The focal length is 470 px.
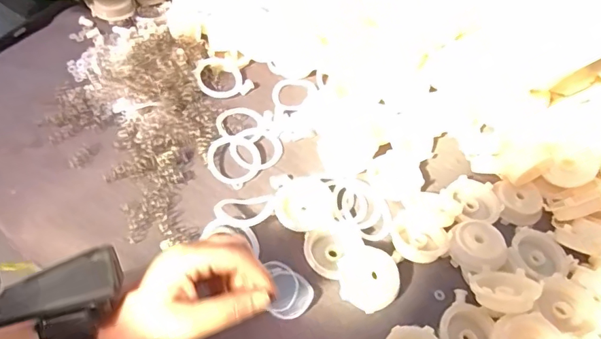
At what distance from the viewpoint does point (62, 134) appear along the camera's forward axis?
0.486 metres

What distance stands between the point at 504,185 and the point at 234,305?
1.053 feet

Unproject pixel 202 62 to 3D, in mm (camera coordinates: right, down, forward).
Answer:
(-115, -125, 550)

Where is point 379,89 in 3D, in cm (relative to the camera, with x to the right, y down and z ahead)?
(9.2, -9.3, 54.4)

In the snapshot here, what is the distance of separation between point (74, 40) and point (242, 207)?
0.320 metres

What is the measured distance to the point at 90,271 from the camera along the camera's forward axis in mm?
284

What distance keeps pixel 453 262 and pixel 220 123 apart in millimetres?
274

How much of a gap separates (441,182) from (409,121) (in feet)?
0.253

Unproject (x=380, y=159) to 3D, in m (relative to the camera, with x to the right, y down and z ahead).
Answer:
(0.084, -0.010, 0.494)

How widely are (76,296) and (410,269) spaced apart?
280 mm

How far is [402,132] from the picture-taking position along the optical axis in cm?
51.8

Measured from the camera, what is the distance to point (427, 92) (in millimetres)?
543

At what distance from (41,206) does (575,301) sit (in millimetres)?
479

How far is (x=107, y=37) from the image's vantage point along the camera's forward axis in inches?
22.59

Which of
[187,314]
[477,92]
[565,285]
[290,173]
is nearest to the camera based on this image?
[187,314]

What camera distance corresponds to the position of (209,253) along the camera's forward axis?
1.014 ft

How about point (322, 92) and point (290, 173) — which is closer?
point (290, 173)

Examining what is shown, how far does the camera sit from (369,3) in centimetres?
58.8

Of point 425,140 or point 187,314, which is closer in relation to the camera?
point 187,314

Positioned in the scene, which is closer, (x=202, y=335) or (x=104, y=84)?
(x=202, y=335)

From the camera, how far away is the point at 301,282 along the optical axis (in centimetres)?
40.7

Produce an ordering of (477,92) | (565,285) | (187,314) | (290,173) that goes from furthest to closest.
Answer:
(477,92) → (290,173) → (565,285) → (187,314)

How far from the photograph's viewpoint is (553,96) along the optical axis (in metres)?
0.540
